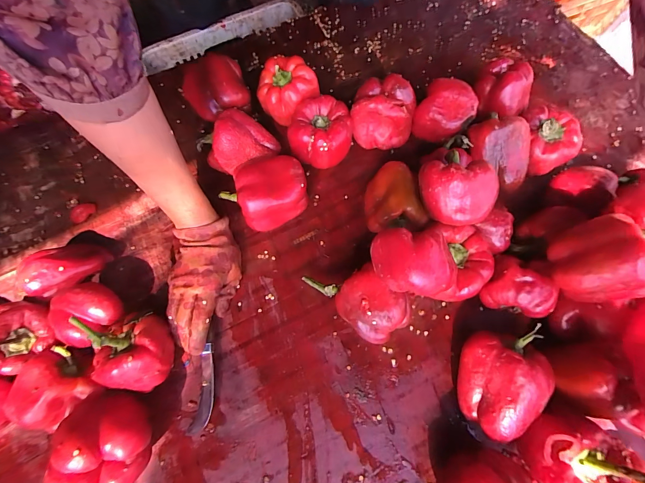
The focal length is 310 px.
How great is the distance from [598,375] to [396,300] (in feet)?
0.661

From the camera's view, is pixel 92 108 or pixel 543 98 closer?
pixel 92 108

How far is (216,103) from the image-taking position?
0.438m

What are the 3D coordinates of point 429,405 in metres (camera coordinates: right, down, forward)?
(0.126, 0.193, 0.364)

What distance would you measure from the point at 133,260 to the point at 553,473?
0.525 meters

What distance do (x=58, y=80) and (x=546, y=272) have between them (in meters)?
0.472

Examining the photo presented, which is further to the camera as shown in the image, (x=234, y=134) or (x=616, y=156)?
(x=616, y=156)

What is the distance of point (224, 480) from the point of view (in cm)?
34.1

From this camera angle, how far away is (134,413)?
1.028ft

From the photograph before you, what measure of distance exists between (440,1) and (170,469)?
2.689ft

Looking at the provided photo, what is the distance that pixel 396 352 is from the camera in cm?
38.0

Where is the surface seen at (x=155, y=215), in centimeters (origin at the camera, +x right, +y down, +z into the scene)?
(-23.9, -3.7, 44.5)

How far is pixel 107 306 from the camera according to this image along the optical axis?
0.346 meters

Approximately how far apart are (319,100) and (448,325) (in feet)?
1.114

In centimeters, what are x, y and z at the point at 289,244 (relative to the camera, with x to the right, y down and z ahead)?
(-4.5, 0.5, 42.8)

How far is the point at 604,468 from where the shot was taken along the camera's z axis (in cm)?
27.5

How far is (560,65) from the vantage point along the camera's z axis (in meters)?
0.511

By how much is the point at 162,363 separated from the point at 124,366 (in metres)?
0.039

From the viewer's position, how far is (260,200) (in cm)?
36.8

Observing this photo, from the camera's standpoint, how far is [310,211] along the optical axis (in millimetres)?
442

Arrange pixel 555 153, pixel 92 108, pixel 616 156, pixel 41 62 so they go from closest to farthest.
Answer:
pixel 41 62 < pixel 92 108 < pixel 555 153 < pixel 616 156

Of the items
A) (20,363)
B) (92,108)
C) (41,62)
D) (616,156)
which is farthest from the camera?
(616,156)
